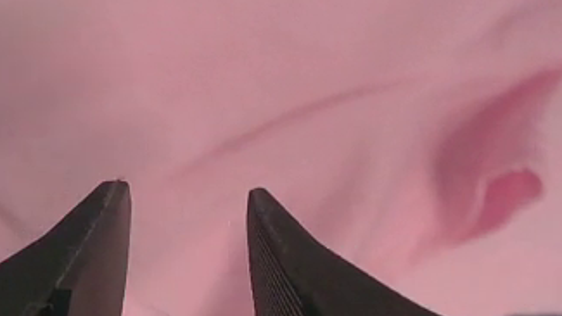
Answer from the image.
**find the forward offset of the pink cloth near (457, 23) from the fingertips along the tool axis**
92 mm

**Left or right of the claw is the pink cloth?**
Right

